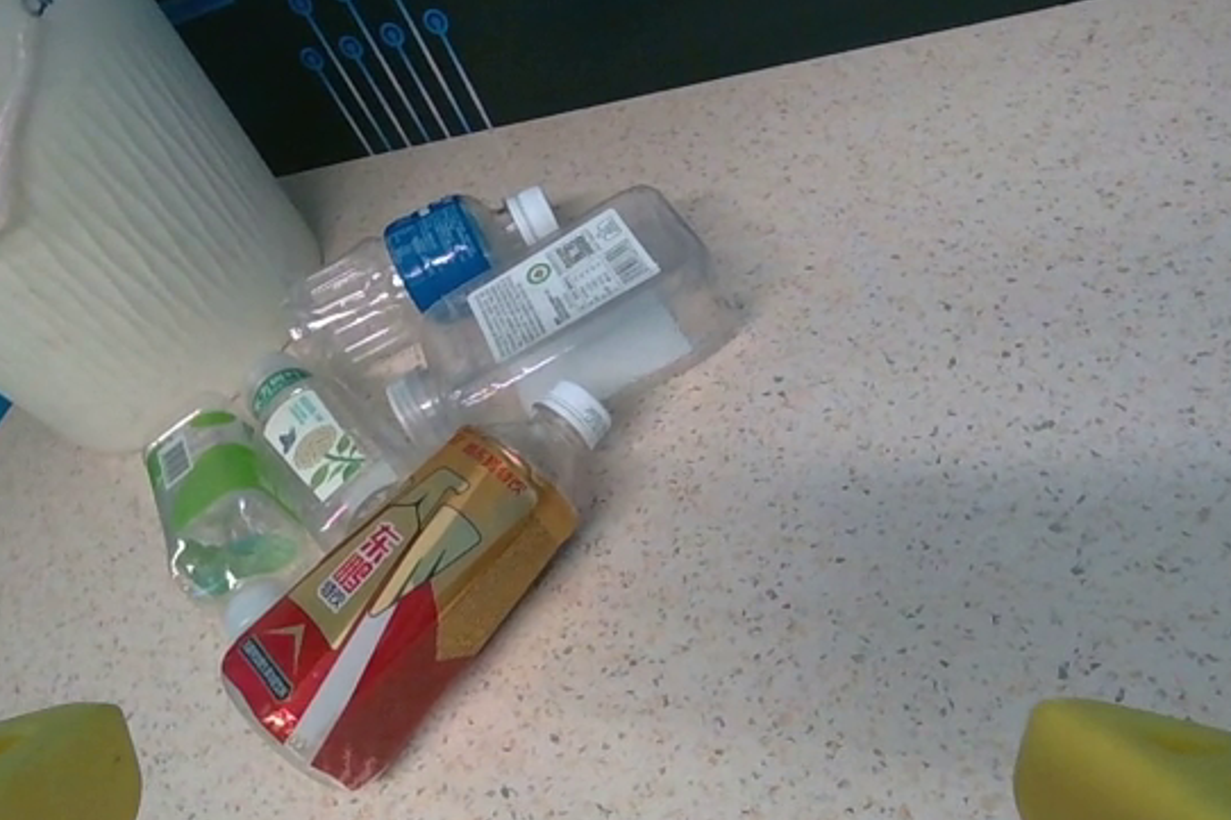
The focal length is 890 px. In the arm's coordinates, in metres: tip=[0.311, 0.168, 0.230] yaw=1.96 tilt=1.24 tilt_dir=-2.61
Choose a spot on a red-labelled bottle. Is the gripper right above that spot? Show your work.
Red-labelled bottle: pixel (398, 591)
Going straight down, the gripper lands: below the picture
Gap right in the picture ≈ -0.131 m
Gap up in the picture ≈ 0.138 m
Picture right, in the arm's axes = (cos(yaw), sin(yaw)) = (cos(1.96), sin(1.96)) = (-0.379, 0.925)
Picture up, in the arm's axes = (-sin(yaw), cos(yaw)) = (-0.925, -0.379)
Move = gap right × picture right + gap up × picture up = -0.131 × (-0.379, 0.925) + 0.138 × (-0.925, -0.379) = (-0.078, -0.173) m
Target = tip + move = (0.311, 0.168) + (-0.078, -0.173) = (0.233, -0.005) m
Distance to move = √((-0.078)² + (-0.173)²) = 0.190 m
Lined up (within 0.02 m)? 0.190 ≥ 0.02, so no
